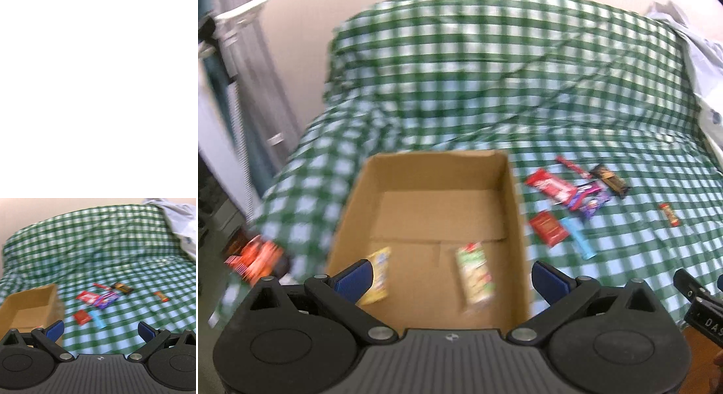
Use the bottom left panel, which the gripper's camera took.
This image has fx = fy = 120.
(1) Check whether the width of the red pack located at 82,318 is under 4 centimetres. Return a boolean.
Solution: false
